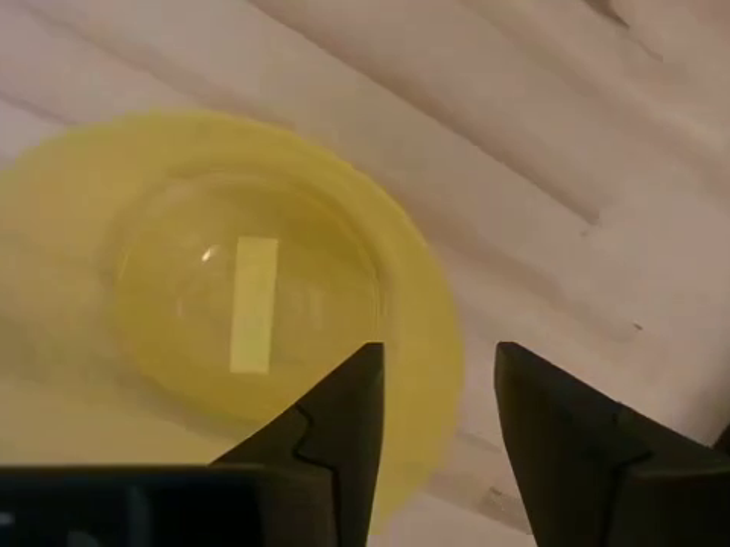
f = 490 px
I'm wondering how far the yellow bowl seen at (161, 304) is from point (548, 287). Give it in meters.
0.140
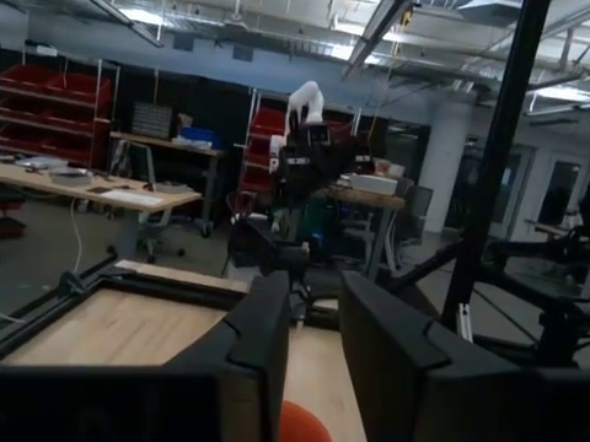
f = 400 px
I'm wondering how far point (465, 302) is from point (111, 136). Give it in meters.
3.979
